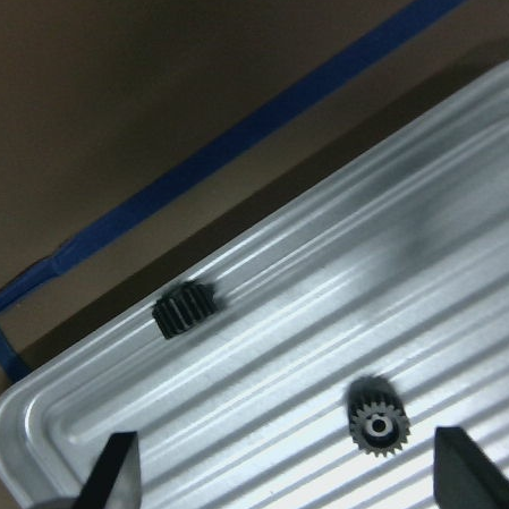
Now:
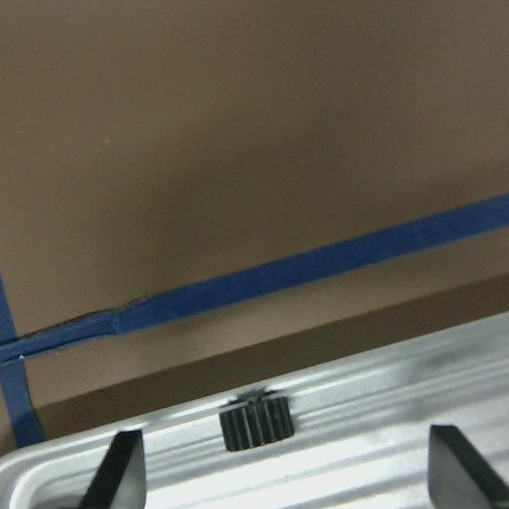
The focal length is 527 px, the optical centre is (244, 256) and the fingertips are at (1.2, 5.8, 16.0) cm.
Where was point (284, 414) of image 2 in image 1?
[206, 296]
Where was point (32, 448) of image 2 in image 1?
[21, 382]
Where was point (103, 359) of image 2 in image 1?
[56, 298]
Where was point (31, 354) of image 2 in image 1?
out of view
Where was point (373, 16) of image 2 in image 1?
out of view
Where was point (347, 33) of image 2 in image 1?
out of view
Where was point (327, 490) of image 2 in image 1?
[265, 347]
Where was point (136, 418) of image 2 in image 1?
[92, 335]
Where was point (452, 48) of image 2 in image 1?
out of view
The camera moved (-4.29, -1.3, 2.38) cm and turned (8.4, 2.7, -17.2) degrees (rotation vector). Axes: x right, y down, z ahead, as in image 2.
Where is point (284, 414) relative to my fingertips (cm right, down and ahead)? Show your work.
Match in image 1: (206, 296)
Lens distortion: small
Without the rotation = (206, 296) rotated by (-8.4, -2.7, 17.2) degrees = (158, 357)
Parallax in x = 158 - 284 = -126 px
Pixels from centre = 158 - 244 = -86 px
Depth = (focal length * move right - pixels from centre * move ahead) / parallax = (527 * (-4.29) - (-86) * 2.38) / (-126) = (-2260.83 - (-204.68)) / (-126) = -2056.15 / (-126) = 16.3 cm
Right of the camera = (x - centre x) * depth / focal length = (284 - 244) * 16.3 / 527 = 1.2 cm
Down from the camera = (y - centre y) * depth / focal length = (414 - 256) * 16.3 / 527 = 4.9 cm
Offset = (right, down, depth) - fingertips = (1.2, 4.9, 16.3) - (1.2, 5.8, 16.0) = (0.0, -0.9, 0.3) cm
Would closing now pinch that exact spot? yes
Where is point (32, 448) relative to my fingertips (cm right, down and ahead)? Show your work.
Match in image 1: (21, 382)
Lens distortion: small
Without the rotation = (21, 382) rotated by (-8.4, -2.7, 17.2) degrees = (-59, 388)
Parallax in x = -59 - 32 = -91 px
Pixels from centre = -59 - 244 = -303 px
Depth = (focal length * move right - pixels from centre * move ahead) / parallax = (527 * (-4.29) - (-303) * 2.38) / (-91) = (-2260.83 - (-721.14)) / (-91) = -1539.69 / (-91) = 16.9 cm
Right of the camera = (x - centre x) * depth / focal length = (32 - 244) * 16.9 / 527 = -6.8 cm
Down from the camera = (y - centre y) * depth / focal length = (448 - 256) * 16.9 / 527 = 6.2 cm
Offset = (right, down, depth) - fingertips = (-6.8, 6.2, 16.9) - (1.2, 5.8, 16.0) = (-8.0, 0.4, 0.9) cm
Would closing now pinch that exact spot? no
